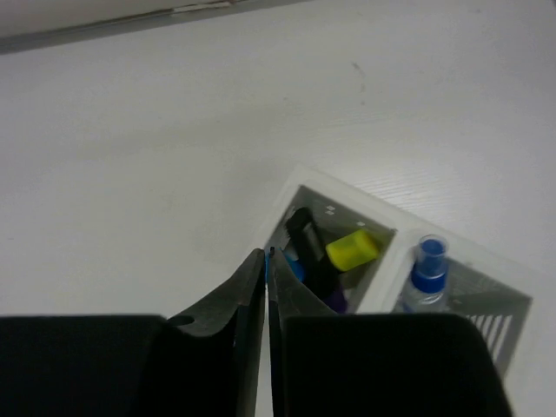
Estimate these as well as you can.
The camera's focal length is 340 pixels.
Input: Point to a blue-capped bottle.
Output: (x=426, y=269)
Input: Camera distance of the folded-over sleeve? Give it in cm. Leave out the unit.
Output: Not in the image
